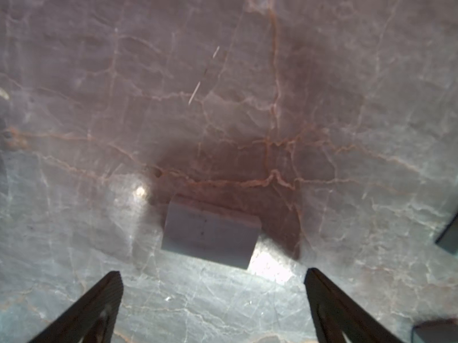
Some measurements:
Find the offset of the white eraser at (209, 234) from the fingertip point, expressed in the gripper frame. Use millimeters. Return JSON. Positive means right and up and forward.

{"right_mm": -2, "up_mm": 21, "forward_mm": 7}

